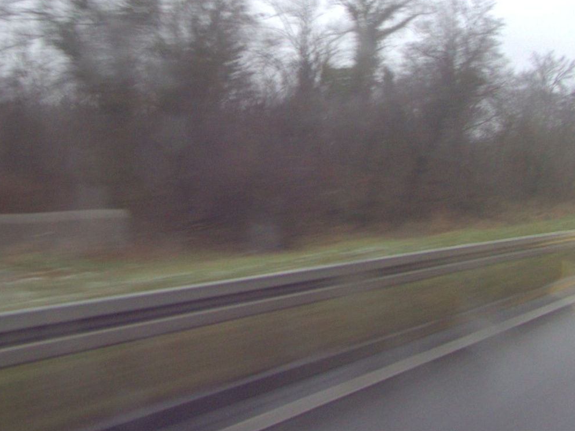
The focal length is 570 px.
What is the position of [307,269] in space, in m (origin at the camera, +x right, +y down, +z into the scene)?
(0.24, 0.68, 7.82)

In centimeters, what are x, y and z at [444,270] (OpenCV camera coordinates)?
(180, 61, 721)

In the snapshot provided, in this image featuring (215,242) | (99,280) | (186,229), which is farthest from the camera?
(186,229)

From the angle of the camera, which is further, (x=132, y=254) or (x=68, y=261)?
(x=132, y=254)

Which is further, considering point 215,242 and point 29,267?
point 215,242

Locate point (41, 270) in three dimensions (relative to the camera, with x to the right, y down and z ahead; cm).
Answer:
(-588, 129, 1312)

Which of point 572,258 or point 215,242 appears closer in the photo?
point 572,258

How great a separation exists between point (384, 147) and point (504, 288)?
19515 mm

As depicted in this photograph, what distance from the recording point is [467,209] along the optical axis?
33.2 meters

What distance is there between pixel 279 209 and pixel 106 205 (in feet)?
19.8

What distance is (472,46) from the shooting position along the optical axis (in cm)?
4084

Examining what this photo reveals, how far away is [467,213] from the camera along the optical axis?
32652mm

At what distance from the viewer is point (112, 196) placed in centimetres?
1736

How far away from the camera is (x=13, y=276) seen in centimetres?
1253

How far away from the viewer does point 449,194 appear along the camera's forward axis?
30580 millimetres

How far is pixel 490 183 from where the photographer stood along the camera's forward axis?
32.4 metres

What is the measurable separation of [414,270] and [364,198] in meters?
22.0

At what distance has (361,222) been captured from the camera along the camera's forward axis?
2828 centimetres

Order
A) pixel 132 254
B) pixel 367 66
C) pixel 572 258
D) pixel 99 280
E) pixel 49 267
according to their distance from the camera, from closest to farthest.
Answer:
pixel 572 258 < pixel 99 280 < pixel 49 267 < pixel 132 254 < pixel 367 66

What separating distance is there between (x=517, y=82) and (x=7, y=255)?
27969mm

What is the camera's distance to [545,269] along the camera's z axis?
10209 millimetres

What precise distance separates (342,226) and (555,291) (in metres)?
19.0

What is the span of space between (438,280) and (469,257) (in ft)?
1.84
